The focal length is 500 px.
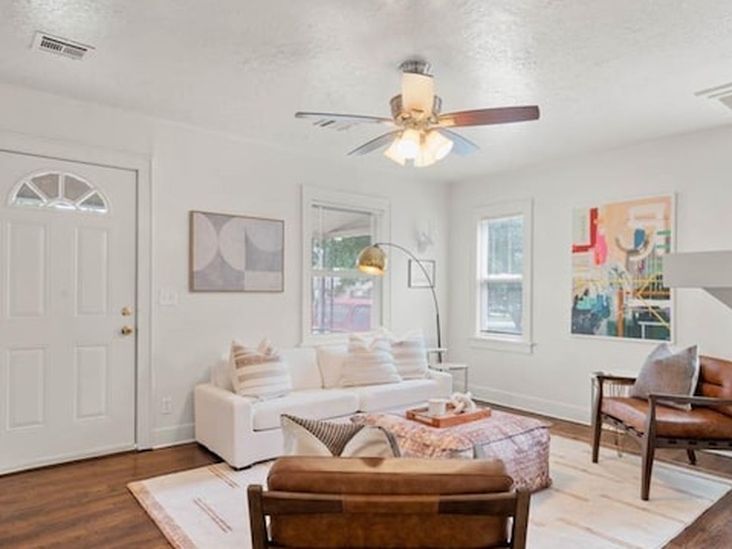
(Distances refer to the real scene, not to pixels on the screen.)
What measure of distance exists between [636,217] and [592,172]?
0.64 meters

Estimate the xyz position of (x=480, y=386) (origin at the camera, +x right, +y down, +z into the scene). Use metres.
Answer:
(1.30, 1.26, 5.54)

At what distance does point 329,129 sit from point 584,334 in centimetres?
293

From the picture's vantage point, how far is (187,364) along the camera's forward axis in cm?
415

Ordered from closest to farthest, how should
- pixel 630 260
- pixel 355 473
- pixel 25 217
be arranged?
pixel 355 473, pixel 25 217, pixel 630 260

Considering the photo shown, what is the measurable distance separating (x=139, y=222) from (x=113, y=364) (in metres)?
1.08

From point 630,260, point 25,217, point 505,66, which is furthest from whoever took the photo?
point 630,260

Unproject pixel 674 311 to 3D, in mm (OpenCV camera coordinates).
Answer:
(2532, 300, 3932)

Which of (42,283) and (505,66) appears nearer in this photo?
(505,66)

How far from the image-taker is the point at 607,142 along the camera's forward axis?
14.0 ft

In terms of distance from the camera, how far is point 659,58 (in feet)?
8.82

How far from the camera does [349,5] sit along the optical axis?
2314 mm

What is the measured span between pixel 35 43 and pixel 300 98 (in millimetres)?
1453

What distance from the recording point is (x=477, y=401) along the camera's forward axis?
17.8 ft

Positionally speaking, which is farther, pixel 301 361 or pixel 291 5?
pixel 301 361

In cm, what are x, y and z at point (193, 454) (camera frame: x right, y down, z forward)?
(-128, 135, 382)

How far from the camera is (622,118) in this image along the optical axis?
12.0ft

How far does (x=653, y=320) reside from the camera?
405 centimetres

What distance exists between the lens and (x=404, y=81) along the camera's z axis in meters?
2.61

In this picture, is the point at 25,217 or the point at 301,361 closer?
the point at 25,217

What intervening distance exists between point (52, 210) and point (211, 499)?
2.26 meters

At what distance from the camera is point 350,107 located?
141 inches

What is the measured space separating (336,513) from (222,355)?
331 centimetres
